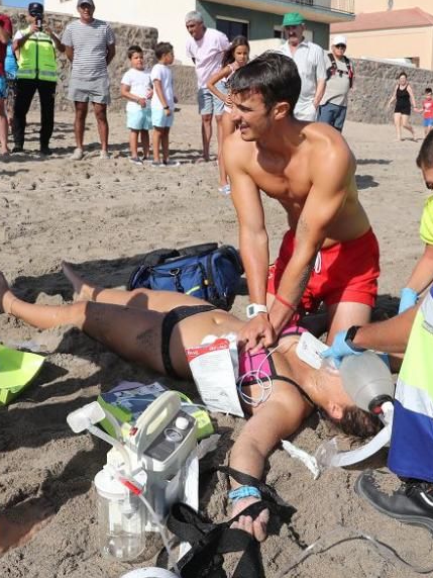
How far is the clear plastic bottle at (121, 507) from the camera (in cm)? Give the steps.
Edge pixels: (112, 466), (124, 562)
True size ~ 29.2 cm
Size in the image = sqrt((124 - 112)**2 + (562 - 466)**2) = 97 px
Focal length ~ 650 px
Depth = focal length * true size / size in the image = 650 * 29.2 / 97 = 195.7 cm
